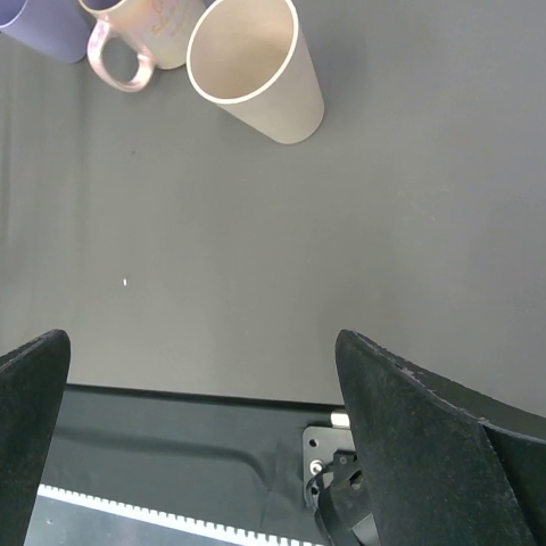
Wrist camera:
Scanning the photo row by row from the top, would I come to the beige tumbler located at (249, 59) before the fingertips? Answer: Yes.
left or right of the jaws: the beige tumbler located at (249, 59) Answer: For the beige tumbler located at (249, 59), it's right.
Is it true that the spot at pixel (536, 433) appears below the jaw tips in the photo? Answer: Yes.
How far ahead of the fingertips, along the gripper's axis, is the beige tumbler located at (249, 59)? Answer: Approximately 0.308m.
